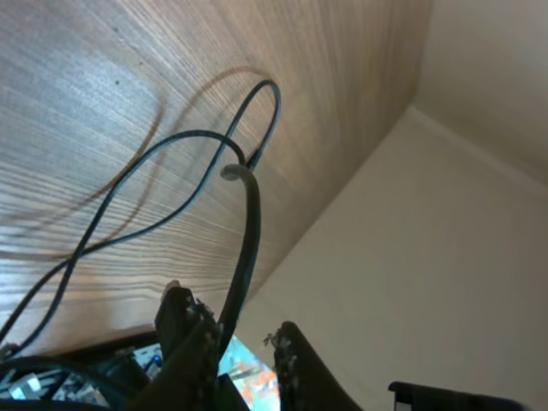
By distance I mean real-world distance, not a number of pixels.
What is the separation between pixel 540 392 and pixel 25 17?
42.86 inches

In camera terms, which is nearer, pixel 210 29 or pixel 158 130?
pixel 210 29

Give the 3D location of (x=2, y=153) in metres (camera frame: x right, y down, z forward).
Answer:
(-0.174, -0.033, 0.225)

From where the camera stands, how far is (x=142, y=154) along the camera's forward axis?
32.6 centimetres

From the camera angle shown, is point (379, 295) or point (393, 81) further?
point (379, 295)

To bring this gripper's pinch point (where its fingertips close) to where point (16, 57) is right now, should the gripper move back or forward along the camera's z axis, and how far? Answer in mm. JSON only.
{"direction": "forward", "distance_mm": 102}

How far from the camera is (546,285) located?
0.870 m

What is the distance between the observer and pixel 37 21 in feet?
0.638

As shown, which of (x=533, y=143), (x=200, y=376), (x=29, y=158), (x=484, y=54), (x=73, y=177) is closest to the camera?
(x=200, y=376)

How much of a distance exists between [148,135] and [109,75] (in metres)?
0.074

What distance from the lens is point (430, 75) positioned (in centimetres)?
83.3

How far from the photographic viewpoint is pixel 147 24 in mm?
250

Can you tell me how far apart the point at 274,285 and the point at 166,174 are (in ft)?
2.306

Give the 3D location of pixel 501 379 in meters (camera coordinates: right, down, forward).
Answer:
(0.511, 0.392, 0.855)

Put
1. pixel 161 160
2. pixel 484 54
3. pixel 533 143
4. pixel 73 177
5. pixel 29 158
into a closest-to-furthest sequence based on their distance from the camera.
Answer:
pixel 29 158 < pixel 73 177 < pixel 161 160 < pixel 484 54 < pixel 533 143

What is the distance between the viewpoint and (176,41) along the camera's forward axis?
0.912 ft

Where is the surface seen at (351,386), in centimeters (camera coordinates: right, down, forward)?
(19.1, 45.2, 93.1)

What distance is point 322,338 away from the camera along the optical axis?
96.6 centimetres

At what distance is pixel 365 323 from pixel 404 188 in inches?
14.14

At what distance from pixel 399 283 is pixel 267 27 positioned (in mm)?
764

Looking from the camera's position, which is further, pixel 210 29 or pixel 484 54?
pixel 484 54

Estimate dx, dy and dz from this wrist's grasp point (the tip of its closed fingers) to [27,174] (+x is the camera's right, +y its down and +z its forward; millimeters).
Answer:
(-167, -56, 154)

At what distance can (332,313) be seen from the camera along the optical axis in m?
0.969

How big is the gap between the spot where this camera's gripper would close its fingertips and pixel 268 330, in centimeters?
96.2

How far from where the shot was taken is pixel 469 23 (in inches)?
24.73

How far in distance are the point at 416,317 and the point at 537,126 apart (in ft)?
1.614

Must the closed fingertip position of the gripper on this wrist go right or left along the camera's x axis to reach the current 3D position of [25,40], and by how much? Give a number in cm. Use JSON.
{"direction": "left", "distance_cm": 13.1}
